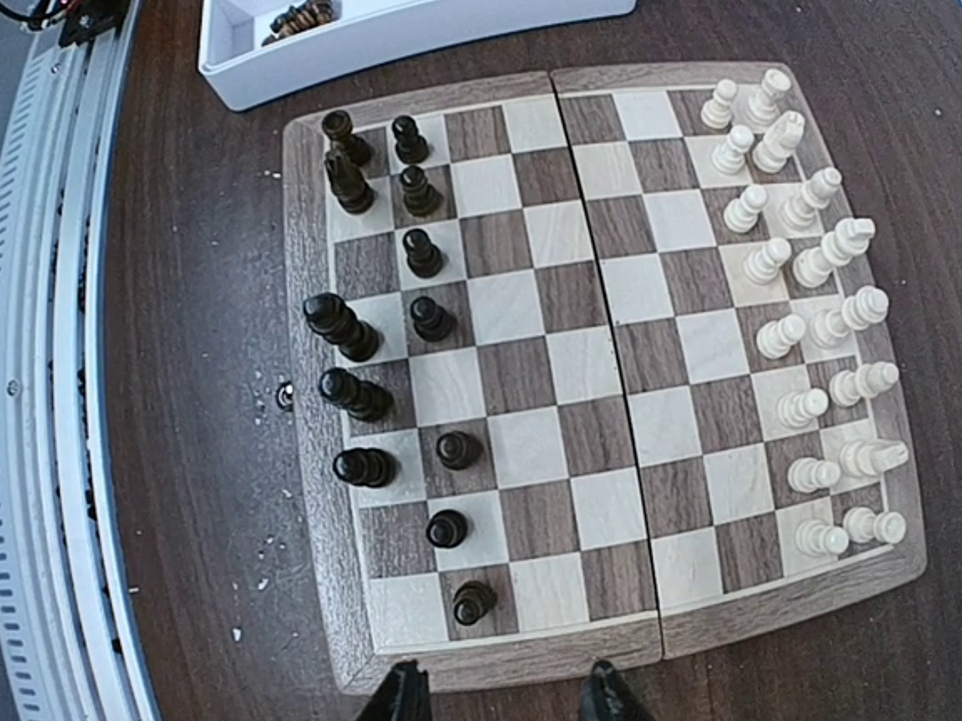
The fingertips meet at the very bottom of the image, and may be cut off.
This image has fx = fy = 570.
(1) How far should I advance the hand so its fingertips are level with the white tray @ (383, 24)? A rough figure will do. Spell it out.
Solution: Ten inches
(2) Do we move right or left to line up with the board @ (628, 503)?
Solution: Right
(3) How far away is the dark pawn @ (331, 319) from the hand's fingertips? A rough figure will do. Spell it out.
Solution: Six inches
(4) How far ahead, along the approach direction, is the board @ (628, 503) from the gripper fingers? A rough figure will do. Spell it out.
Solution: Five inches
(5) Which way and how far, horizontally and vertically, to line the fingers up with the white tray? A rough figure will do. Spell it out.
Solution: Left by three inches, then up by six inches
